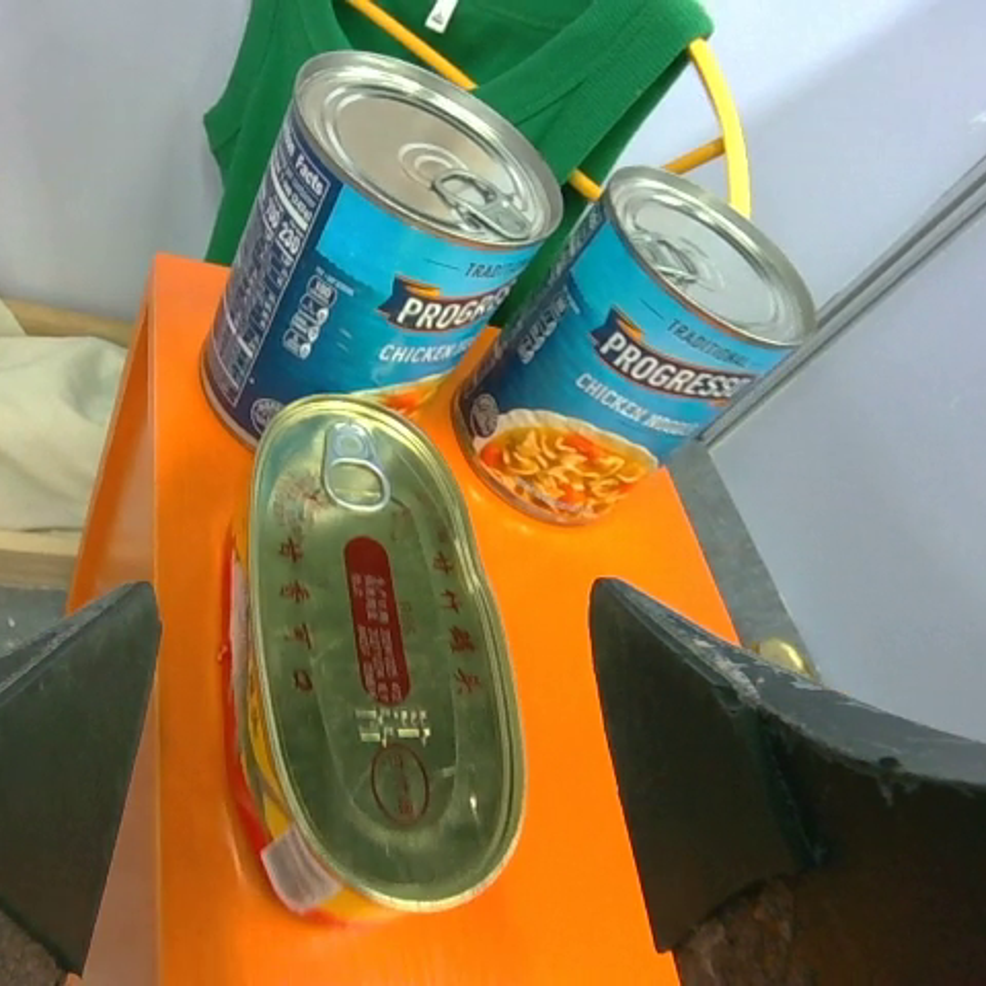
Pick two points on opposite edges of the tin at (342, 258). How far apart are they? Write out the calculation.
True span ≈ 7.6 cm
Opposite edges: (246, 225), (493, 310)
Span in pixels = √((493 − 246)² + (310 − 225)²) = 261 px
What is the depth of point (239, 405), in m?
0.264
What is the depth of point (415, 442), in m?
0.251
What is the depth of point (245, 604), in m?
0.208
